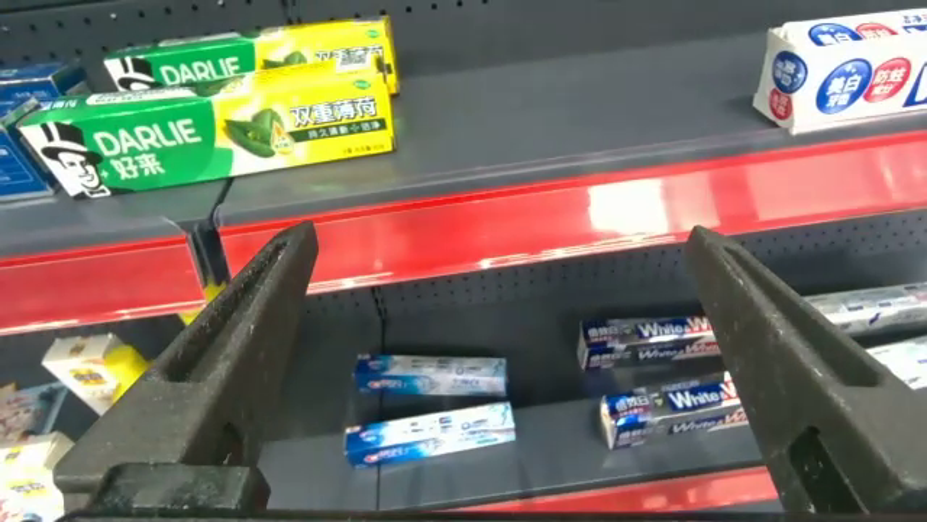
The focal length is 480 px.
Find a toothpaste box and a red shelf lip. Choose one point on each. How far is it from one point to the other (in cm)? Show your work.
Toothpaste box: pixel (449, 432), depth ≈ 58.9 cm
Red shelf lip: pixel (600, 212), depth ≈ 24.9 cm
Gap across the image ≈ 25.0 cm
Depth gap = 58.9 - 24.9 = 34.0 cm
Straight-line distance = √(gap across the image² + depth gap²) = √(25.0² + 34.0²) = 42.2 cm
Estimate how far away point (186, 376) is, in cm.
8.2
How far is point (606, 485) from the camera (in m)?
0.55
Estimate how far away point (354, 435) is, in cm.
59.0
